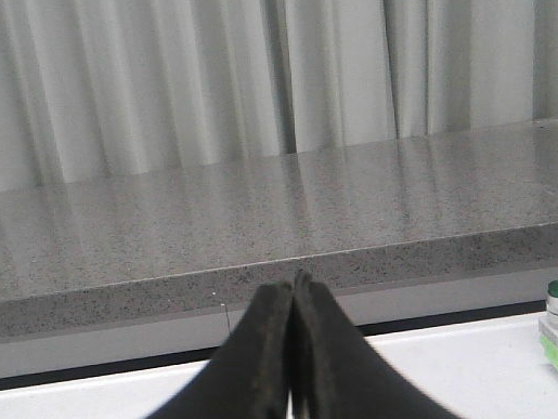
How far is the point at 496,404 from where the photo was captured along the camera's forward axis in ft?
1.396

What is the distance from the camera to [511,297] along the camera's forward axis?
54.3 centimetres

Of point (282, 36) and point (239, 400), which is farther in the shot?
point (282, 36)

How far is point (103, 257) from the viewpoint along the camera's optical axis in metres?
0.613

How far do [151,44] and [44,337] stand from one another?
71.4 cm

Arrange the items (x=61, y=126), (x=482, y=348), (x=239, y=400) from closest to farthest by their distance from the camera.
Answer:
(x=239, y=400)
(x=482, y=348)
(x=61, y=126)

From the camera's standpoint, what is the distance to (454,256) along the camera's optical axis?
1.721ft

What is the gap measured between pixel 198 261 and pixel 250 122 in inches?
24.57

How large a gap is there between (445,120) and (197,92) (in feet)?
1.725

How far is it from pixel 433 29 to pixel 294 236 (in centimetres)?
66.9

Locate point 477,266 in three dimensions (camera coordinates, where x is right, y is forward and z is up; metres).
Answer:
(0.197, 0.528, -0.057)

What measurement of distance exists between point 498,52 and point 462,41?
0.079 meters

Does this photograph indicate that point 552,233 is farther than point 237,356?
Yes

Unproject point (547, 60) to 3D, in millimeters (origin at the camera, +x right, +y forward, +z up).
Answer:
(567, 1111, 316)

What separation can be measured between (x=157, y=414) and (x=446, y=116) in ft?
3.736

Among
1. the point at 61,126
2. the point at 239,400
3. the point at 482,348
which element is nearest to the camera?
the point at 239,400

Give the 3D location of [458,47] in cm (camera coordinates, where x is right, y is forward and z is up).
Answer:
(37.3, 109.1, 33.7)

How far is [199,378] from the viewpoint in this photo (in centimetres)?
8.1

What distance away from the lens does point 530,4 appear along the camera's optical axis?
1045 millimetres

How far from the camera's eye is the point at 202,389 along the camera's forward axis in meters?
0.078

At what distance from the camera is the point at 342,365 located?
8.4 centimetres

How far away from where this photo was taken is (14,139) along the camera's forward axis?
3.576 ft
